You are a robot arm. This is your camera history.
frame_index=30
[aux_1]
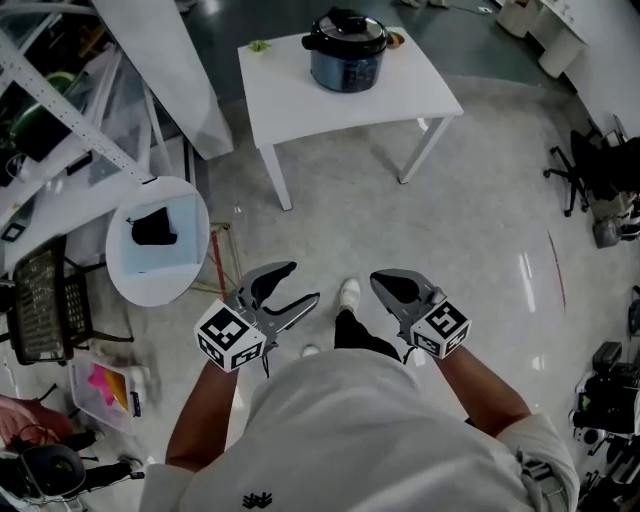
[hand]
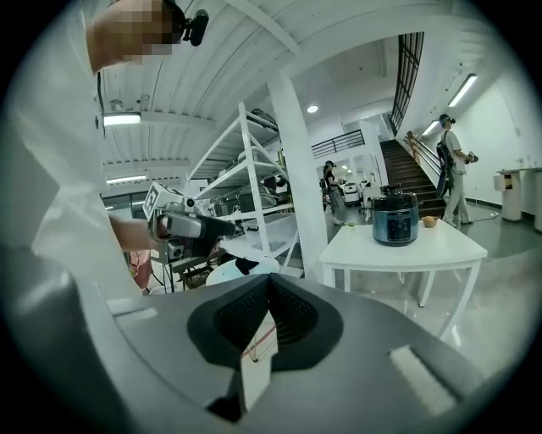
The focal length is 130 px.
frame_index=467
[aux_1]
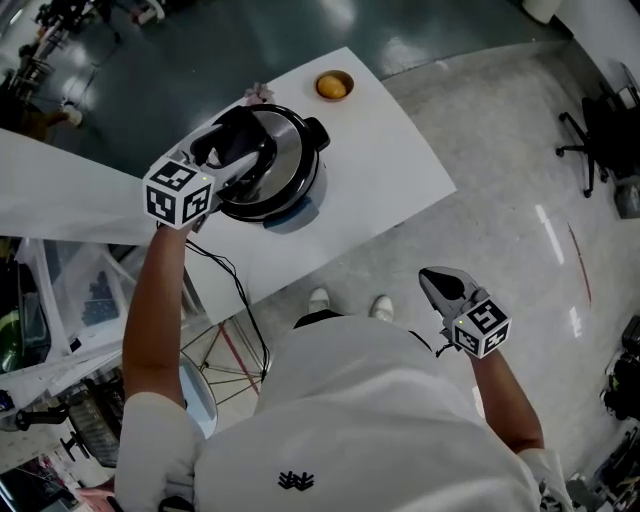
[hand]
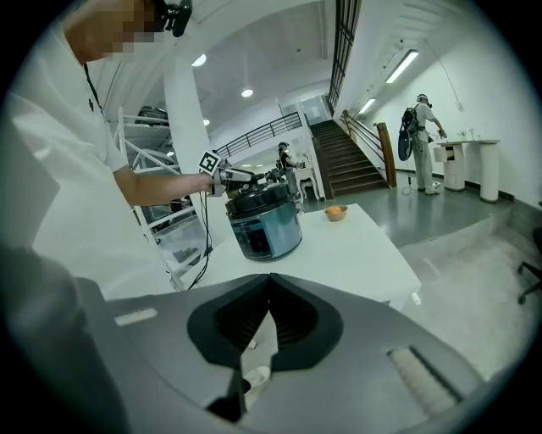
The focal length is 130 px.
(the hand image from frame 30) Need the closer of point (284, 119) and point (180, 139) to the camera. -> Closer: point (284, 119)
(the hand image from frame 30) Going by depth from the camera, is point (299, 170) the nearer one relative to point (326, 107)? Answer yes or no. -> Yes
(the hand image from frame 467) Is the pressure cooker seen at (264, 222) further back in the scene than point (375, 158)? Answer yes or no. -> No
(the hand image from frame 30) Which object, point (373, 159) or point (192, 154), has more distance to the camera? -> The farther one is point (192, 154).
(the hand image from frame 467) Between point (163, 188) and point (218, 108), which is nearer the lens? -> The closer one is point (163, 188).
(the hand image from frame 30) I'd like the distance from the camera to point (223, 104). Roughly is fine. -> Around 1.8 m.
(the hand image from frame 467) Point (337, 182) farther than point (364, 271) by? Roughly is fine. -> Approximately 2.4 m.
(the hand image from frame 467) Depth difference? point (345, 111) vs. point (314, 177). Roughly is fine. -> 0.6 m.
